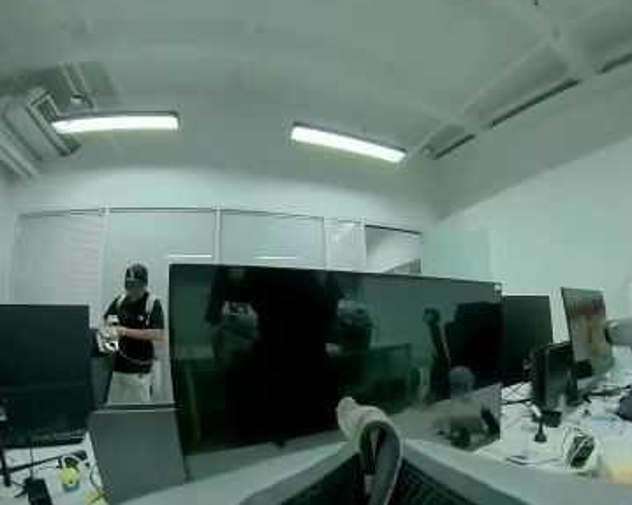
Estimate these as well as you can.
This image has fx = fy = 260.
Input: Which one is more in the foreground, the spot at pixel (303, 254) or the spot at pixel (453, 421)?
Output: spot at pixel (453, 421)
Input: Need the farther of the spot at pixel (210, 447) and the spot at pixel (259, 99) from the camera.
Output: spot at pixel (259, 99)
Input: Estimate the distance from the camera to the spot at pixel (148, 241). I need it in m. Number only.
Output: 2.63
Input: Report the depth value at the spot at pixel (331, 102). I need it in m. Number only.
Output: 3.14
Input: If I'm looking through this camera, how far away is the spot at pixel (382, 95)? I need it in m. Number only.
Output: 2.69
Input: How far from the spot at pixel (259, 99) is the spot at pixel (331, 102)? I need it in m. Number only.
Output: 0.83
